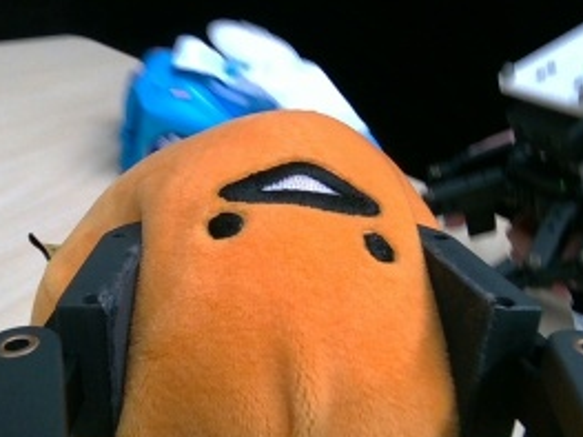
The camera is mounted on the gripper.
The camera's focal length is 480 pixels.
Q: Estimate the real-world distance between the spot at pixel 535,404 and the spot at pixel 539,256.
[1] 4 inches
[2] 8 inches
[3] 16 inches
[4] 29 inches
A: 2
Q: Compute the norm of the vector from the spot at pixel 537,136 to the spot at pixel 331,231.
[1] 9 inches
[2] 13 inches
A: 1
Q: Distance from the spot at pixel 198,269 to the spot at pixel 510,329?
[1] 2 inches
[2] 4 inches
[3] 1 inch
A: 1
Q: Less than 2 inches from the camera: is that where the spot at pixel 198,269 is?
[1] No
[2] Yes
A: 1
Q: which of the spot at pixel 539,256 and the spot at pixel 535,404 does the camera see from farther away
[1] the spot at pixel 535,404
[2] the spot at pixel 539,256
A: 2
